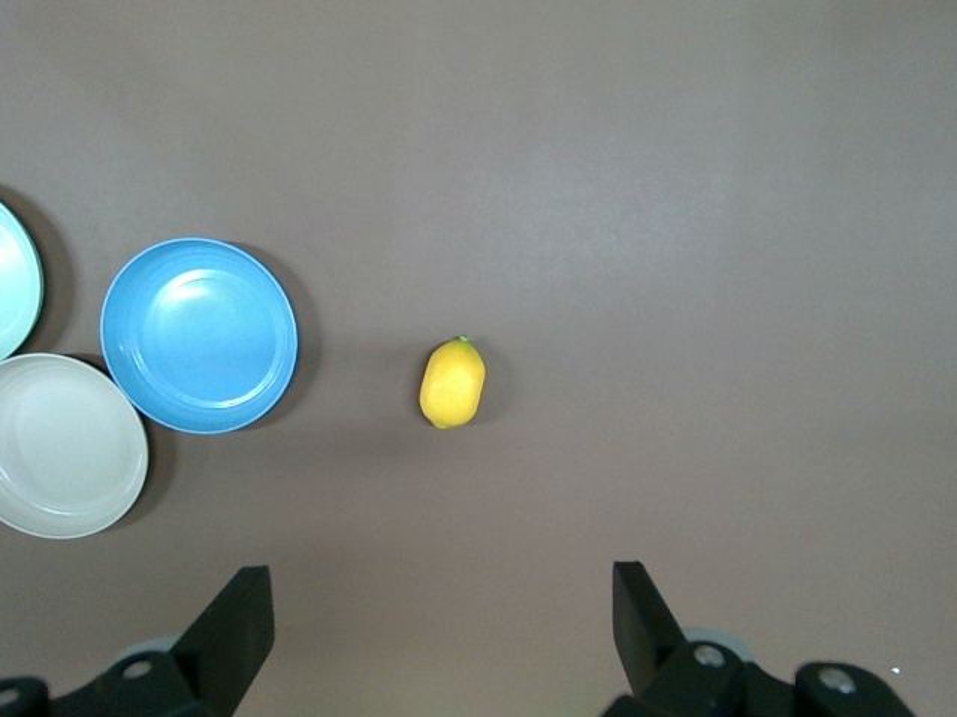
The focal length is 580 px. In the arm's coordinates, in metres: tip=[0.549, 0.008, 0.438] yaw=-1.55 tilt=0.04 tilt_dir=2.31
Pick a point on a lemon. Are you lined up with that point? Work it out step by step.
Lemon: pixel (452, 383)
Spot straight below the gripper: (478, 365)
Error right in the image ≈ -0.024 m
Error up in the image ≈ -0.014 m
Image right, in the arm's axes = (cos(yaw), sin(yaw)) = (cos(-1.55), sin(-1.55)) = (0.021, -1.000)
Image up, in the arm's axes = (-sin(yaw), cos(yaw)) = (1.000, 0.021)
Move = error right × image right + error up × image up = -0.024 × (0.021, -1.000) + (-0.014) × (1.000, 0.021) = (-0.015, 0.024) m
Target = tip + move = (0.549, 0.008) + (-0.015, 0.024) = (0.534, 0.032) m
Distance to move = √((-0.015)² + 0.024²) = 0.028 m
Lined up (within 0.02 m)? 0.028 ≥ 0.02, so no
